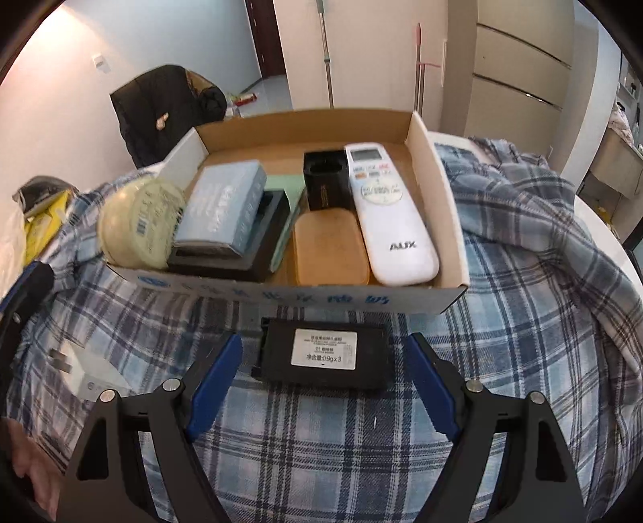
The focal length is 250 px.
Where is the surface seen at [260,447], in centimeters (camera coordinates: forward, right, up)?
(10.5, -3.2, -9.7)

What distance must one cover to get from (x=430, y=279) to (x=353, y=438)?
3.77 inches

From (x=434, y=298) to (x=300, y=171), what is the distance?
16.1 centimetres

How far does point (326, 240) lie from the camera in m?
0.148

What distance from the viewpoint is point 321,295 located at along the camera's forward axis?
122mm

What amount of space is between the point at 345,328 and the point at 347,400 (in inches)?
1.56

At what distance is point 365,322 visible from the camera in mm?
141

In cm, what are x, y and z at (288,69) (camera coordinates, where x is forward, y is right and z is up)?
(113.3, -19.5, 121.0)

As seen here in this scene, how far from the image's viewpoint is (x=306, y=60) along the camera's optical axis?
106.1cm

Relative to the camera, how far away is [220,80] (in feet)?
7.252

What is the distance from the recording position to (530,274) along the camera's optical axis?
141 mm

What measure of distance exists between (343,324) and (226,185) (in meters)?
0.112

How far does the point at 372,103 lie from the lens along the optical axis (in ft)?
4.070

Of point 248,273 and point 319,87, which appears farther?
point 319,87

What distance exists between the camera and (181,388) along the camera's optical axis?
0.217 ft

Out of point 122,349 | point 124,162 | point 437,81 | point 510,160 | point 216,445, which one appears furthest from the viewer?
point 124,162

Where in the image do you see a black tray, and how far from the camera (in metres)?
(257, 250), 0.134 metres

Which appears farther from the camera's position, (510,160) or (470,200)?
(510,160)
